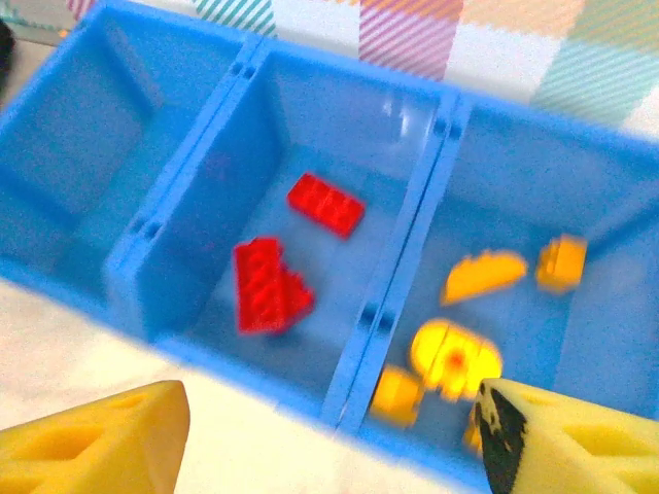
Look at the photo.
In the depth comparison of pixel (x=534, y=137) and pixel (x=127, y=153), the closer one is pixel (x=534, y=137).
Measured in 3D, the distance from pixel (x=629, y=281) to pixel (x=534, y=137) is 11.2 centimetres.
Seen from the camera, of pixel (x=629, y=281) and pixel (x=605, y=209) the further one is pixel (x=605, y=209).
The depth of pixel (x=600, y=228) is 30.8 centimetres.
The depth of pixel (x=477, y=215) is 35.6 centimetres.
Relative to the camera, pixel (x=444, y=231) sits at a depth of 35.3 centimetres.
